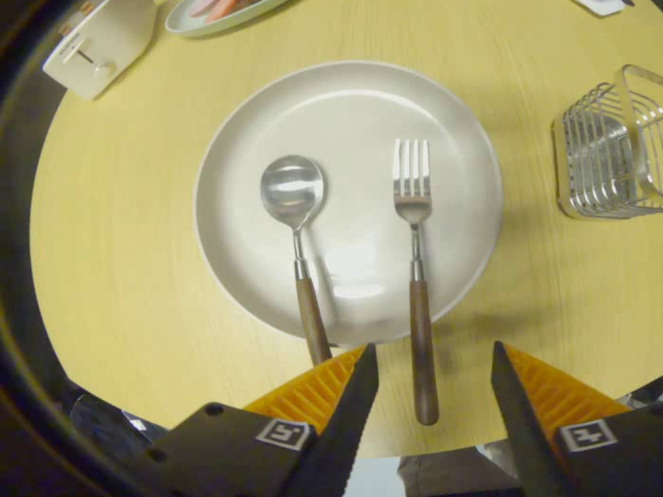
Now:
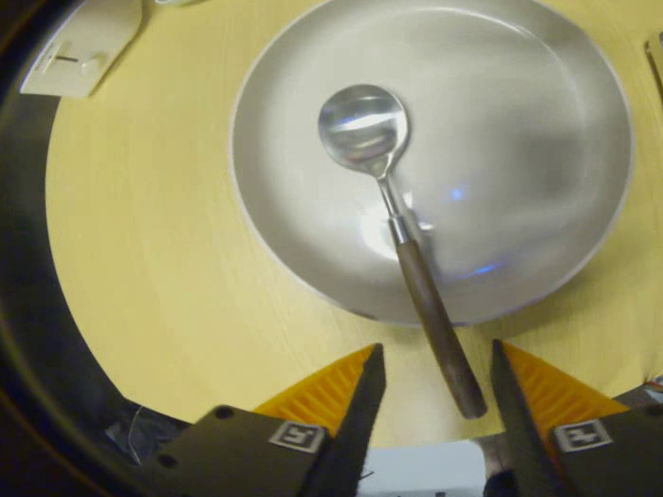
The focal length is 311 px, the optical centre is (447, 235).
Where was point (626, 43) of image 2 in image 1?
[533, 120]
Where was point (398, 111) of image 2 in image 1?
[319, 180]
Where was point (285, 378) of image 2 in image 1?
[210, 381]
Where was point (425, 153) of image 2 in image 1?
[334, 214]
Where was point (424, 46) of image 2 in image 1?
[351, 126]
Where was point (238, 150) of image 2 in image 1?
[201, 192]
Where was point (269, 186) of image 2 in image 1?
[219, 224]
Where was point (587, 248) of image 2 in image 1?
[450, 301]
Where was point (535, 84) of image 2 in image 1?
[432, 165]
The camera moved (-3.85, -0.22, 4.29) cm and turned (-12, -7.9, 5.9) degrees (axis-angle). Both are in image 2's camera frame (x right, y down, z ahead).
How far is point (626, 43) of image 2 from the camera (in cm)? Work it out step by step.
Match in image 1: (533, 120)
Lens distortion: too large to triangulate
Depth ≈ 15.2 cm
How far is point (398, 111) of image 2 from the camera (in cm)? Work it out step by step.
Match in image 1: (319, 180)
Lens distortion: too large to triangulate
Depth ≈ 13.9 cm
